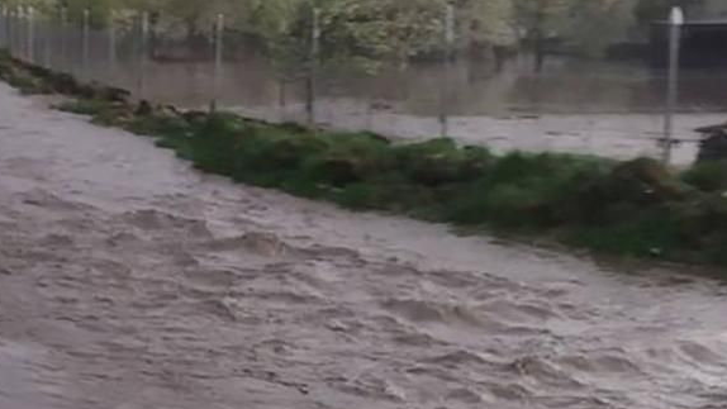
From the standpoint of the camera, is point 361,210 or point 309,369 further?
point 361,210

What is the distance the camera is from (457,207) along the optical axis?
49.2ft

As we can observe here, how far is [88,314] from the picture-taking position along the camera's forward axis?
10285 millimetres

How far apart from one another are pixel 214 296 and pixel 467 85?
2238cm

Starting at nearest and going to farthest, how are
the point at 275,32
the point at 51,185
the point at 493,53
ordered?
the point at 51,185 < the point at 275,32 < the point at 493,53

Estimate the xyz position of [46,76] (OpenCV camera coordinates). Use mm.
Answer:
(-8274, -3342, 36773)

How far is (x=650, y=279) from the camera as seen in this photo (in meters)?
12.2

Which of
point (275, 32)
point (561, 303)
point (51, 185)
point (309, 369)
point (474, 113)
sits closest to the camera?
point (309, 369)

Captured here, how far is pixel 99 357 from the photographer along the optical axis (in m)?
9.02

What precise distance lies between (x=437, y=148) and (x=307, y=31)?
9702mm

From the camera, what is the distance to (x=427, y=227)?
48.2ft

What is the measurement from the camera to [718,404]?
8474 millimetres

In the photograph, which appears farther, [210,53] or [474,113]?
[210,53]

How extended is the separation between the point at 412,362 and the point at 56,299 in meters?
3.07

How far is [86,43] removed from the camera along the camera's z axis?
108ft

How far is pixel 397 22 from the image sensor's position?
29198mm

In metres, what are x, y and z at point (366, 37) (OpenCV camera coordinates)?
(0.06, -3.29, 28.28)

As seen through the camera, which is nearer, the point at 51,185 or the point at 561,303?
the point at 561,303

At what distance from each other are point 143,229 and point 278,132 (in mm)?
5388

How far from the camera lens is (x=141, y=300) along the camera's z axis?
1086 centimetres

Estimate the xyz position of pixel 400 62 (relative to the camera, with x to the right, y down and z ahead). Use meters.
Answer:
(0.69, -2.64, 26.78)

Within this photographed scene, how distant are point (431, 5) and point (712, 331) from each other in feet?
77.2

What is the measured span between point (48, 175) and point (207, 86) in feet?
45.7
